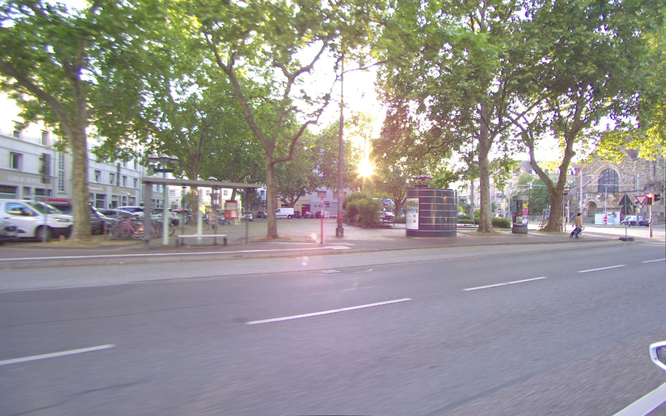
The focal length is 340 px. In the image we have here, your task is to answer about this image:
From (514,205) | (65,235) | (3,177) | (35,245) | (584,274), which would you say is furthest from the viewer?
(3,177)

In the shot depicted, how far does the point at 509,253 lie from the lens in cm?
1341

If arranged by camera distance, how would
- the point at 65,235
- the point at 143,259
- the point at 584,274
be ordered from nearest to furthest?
the point at 584,274
the point at 143,259
the point at 65,235

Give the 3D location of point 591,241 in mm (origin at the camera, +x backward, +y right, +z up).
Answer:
(-19114, 14310, -1690)

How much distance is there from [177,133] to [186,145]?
3.80 ft

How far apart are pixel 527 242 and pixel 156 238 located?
62.8 feet

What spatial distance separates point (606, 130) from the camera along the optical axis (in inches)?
1106

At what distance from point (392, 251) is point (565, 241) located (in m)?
12.0

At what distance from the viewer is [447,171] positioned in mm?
31209

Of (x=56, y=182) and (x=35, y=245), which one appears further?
(x=56, y=182)

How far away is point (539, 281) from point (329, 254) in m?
6.99

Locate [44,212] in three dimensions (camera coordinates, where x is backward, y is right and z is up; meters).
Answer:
(-14.38, -12.23, -0.08)

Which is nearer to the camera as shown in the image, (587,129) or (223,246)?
(223,246)

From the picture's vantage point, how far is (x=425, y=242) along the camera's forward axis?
56.3 feet

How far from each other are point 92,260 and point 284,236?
28.9ft

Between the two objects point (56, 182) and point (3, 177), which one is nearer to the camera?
point (3, 177)

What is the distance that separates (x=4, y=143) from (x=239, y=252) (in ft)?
116

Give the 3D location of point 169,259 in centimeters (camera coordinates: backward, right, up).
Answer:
(-1069, -518, -149)

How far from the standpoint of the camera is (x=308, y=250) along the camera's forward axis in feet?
43.8

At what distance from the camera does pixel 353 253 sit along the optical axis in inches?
526

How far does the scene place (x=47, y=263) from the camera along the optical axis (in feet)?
30.3

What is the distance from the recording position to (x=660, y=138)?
27.8 meters

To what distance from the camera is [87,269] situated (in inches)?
333
